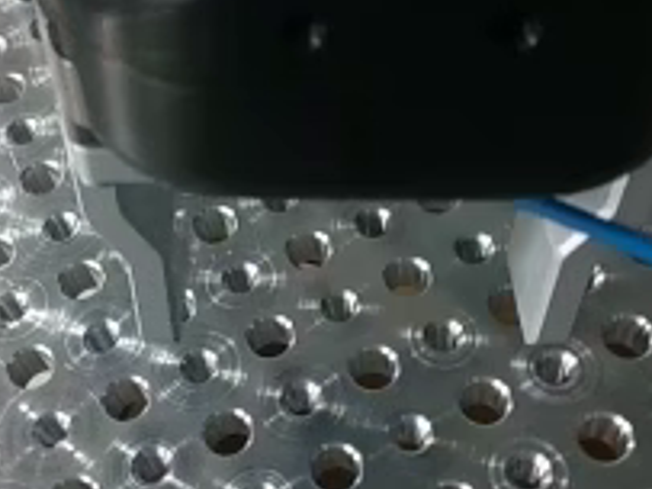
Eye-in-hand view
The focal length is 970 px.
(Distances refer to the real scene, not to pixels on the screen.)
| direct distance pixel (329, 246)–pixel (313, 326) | 0.7 in |
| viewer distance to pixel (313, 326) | 7.1 in |
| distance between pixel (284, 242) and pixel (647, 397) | 2.8 in |
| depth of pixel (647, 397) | 6.6 in |
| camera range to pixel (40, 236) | 7.7 in |
